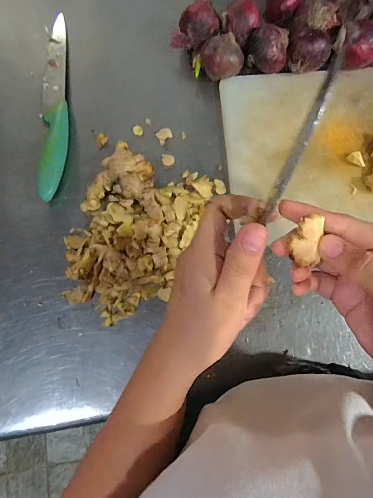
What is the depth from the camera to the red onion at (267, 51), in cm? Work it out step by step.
Edges: (267, 23), (267, 74)
Actual size parallel to the image plane ≈ 6.9 cm
Apparent size = 74 - 23 = 51 px
Focal length ≈ 320 px
Depth = focal length × actual size / apparent size = 320 × 6.9 / 51 = 43.3 cm
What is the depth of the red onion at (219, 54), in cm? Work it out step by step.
Edges: (212, 36), (230, 77)
Actual size parallel to the image plane ≈ 5.9 cm
Apparent size = √((230 - 212)² + (77 - 36)²) = 45 px
Depth = focal length × actual size / apparent size = 320 × 5.9 / 45 = 42.0 cm
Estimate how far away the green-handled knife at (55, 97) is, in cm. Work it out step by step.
Edges: (59, 13), (52, 199)
Actual size parallel to the image plane ≈ 25.1 cm
Apparent size = √((59 - 52)² + (199 - 13)²) = 186 px
Depth = focal length × actual size / apparent size = 320 × 25.1 / 186 = 43.2 cm
